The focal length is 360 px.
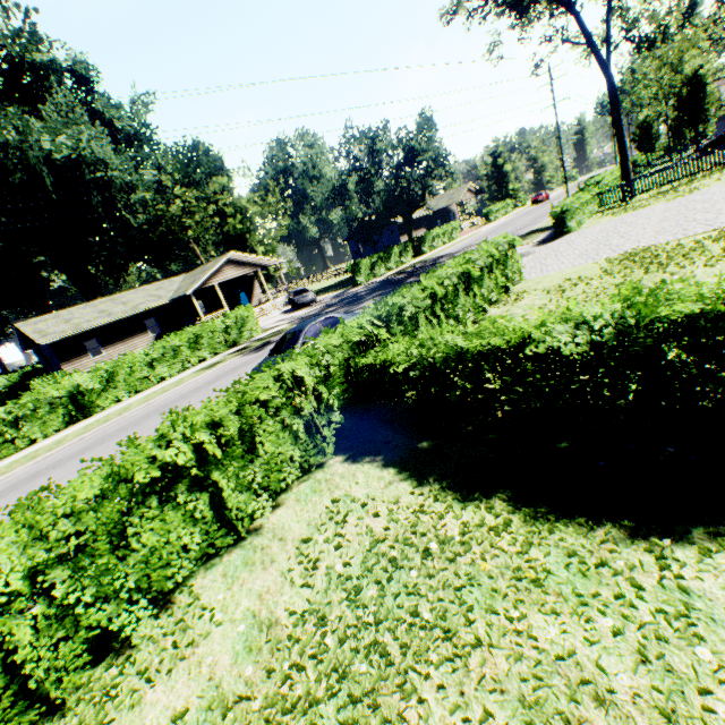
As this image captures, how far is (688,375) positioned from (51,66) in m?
66.4

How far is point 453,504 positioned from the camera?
192 inches

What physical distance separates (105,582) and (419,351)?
17.5ft

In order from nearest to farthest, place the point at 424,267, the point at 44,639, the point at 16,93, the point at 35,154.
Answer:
1. the point at 44,639
2. the point at 424,267
3. the point at 35,154
4. the point at 16,93

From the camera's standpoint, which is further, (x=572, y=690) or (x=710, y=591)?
(x=710, y=591)

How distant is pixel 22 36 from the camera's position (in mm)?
41250

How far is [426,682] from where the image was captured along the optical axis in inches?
122

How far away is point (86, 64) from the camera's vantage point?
43750 mm

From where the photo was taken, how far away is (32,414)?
16.6 m

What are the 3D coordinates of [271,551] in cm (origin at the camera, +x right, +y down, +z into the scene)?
(-131, 271, 520)

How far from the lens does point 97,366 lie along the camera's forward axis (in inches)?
726

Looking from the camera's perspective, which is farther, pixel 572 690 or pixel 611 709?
pixel 572 690

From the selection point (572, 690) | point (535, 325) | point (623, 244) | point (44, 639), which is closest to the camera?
point (572, 690)

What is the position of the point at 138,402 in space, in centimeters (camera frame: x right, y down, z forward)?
(-1067, 192, 1728)

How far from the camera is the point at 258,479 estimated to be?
562cm

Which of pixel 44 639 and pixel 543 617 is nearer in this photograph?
pixel 543 617

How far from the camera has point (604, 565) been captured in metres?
3.44

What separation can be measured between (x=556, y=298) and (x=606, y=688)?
9.88 m

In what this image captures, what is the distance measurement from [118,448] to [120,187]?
41656 mm

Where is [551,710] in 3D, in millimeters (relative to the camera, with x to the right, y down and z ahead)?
(1360, 2511, 2613)

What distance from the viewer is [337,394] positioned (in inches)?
278

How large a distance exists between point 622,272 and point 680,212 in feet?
27.3

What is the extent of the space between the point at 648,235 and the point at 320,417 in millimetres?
14314
